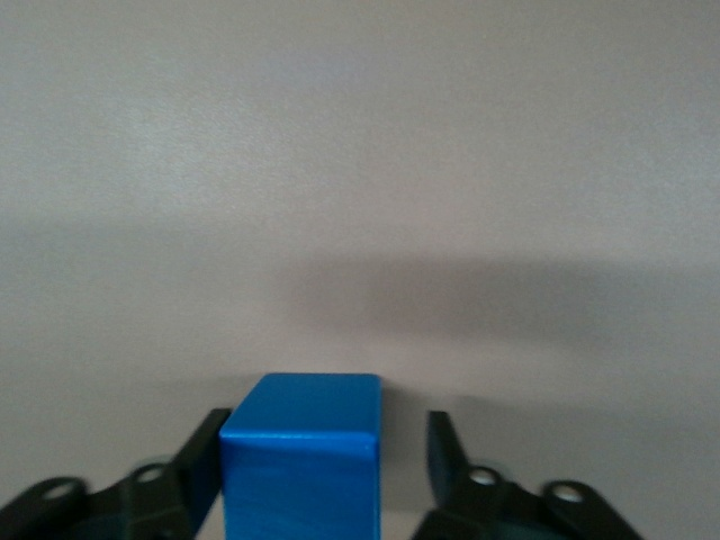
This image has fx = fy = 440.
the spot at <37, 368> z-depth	18 centimetres.
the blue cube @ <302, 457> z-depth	13 centimetres.
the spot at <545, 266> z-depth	17 centimetres.
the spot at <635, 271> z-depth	16 centimetres.
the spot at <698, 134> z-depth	16 centimetres.
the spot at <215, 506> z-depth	19 centimetres.
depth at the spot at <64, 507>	10 centimetres.
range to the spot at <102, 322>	18 centimetres.
